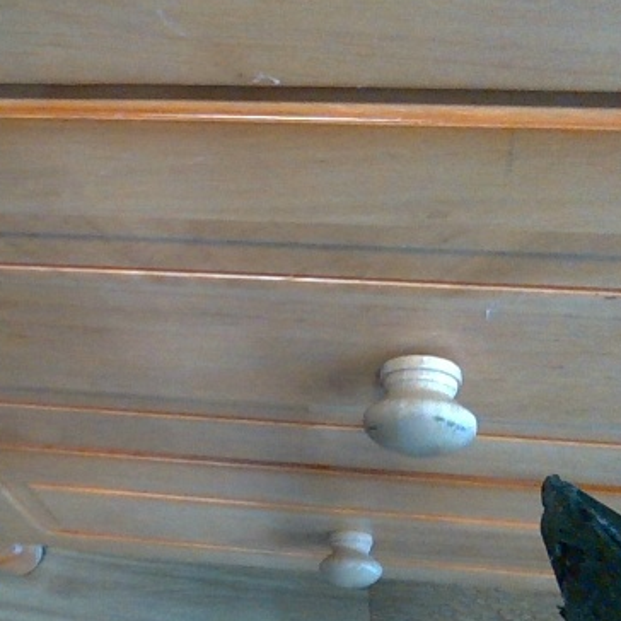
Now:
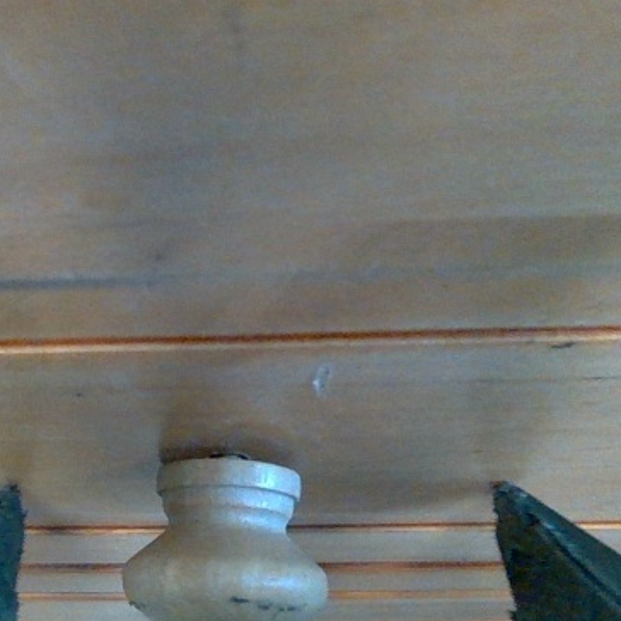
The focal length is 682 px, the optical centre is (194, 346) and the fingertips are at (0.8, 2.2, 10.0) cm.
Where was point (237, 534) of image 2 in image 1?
[432, 392]
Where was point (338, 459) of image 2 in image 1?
[484, 366]
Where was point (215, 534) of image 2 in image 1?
[421, 391]
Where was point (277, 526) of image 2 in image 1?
[450, 394]
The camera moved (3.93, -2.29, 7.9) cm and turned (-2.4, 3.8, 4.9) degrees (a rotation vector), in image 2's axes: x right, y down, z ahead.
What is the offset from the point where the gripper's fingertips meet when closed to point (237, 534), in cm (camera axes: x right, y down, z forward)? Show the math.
Same point in image 1: (432, 392)
Lens distortion: small
Corrected for the turn = (432, 392) rotated by (2.4, -3.8, -4.9) degrees = (384, 345)
Shift in y = 345 - 534 = -189 px
Pixels from centre = 345 - 346 = -1 px
Depth = (focal length × move down - pixels from centre × move ahead) / shift = (682 × (-2.29) - (-1) × 7.9) / (-189) = (-1561.78 - (-7.9)) / (-189) = -1553.88 / (-189) = 8.2 cm
Right of the camera = (x - centre x) × depth / focal length = (237 - 194) × 8.2 / 682 = 0.5 cm
Down from the camera = (y - centre y) × depth / focal length = (534 - 346) × 8.2 / 682 = 2.3 cm
From the fingertips = (right, down, depth) - fingertips = (0.5, 2.3, 8.2) - (0.8, 2.2, 10.0) = (-0.3, 0.1, -1.8) cm
Between the fingers? yes
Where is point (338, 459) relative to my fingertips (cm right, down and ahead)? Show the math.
Same point in image 1: (484, 366)
Lens distortion: small
Corrected for the turn = (484, 366) rotated by (2.4, -3.8, -4.9) degrees = (432, 315)
Shift in y = 315 - 459 = -144 px
Pixels from centre = 315 - 346 = -31 px
Depth = (focal length × move down - pixels from centre × move ahead) / shift = (682 × (-2.29) - (-31) × 7.9) / (-144) = (-1561.78 - (-244.9)) / (-144) = -1316.88 / (-144) = 9.1 cm
Right of the camera = (x - centre x) × depth / focal length = (338 - 194) × 9.1 / 682 = 1.9 cm
Down from the camera = (y - centre y) × depth / focal length = (459 - 346) × 9.1 / 682 = 1.5 cm
From the fingertips = (right, down, depth) - fingertips = (1.9, 1.5, 9.1) - (0.8, 2.2, 10.0) = (1.1, -0.7, -0.9) cm
Between the fingers? maybe
